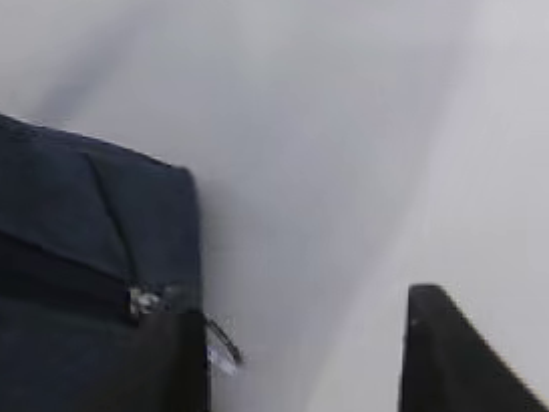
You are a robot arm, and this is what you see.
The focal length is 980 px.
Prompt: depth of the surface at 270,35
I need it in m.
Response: 0.350 m or so.

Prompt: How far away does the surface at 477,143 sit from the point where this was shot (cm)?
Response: It's about 31.2 cm away.

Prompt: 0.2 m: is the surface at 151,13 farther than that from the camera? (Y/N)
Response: Y

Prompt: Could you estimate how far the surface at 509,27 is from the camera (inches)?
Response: The surface at 509,27 sits about 12.6 in away.

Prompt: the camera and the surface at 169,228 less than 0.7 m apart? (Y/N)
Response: Y

